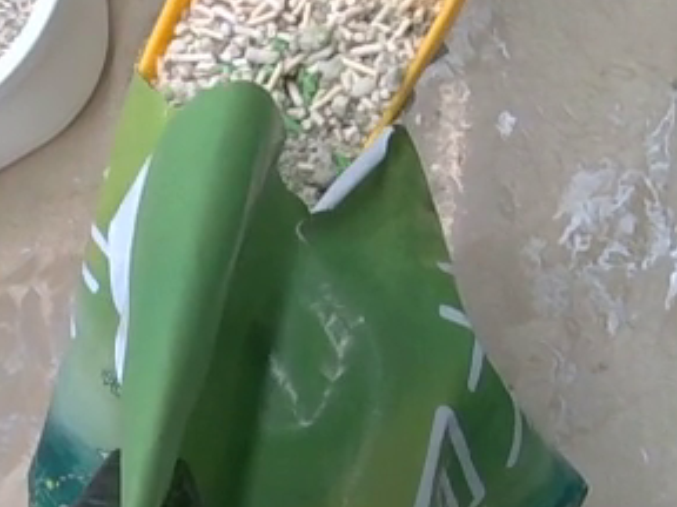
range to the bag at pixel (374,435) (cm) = 15
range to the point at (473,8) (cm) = 37
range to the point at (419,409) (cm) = 16
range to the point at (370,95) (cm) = 20
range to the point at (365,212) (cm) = 17
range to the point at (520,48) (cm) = 36
